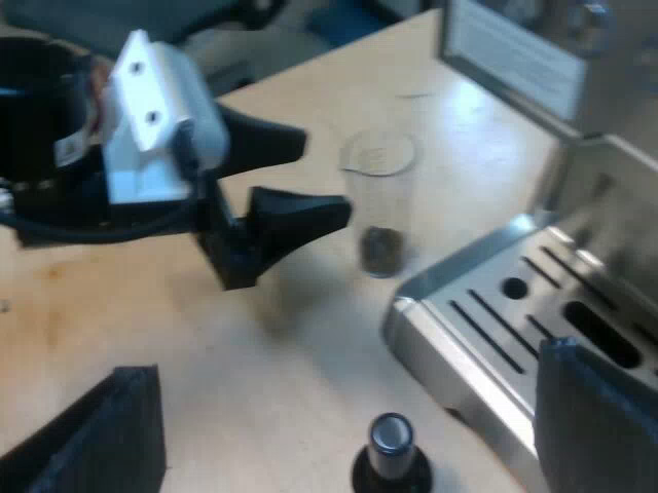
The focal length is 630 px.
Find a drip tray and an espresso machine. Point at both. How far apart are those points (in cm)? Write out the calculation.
Drip tray: at (467, 326), depth ≈ 39.8 cm
Espresso machine: at (528, 331), depth ≈ 39.3 cm
Offset in the image plane ≈ 3.7 cm
Depth offset = 39.8 - 39.3 = 0.5 cm
Distance = sqrt(offset in the image plane^2 + depth offset^2) = sqrt(3.7^2 + 0.5^2) = 3.7 cm
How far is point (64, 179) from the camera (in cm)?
32.8
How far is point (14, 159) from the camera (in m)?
0.306
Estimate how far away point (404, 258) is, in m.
0.502
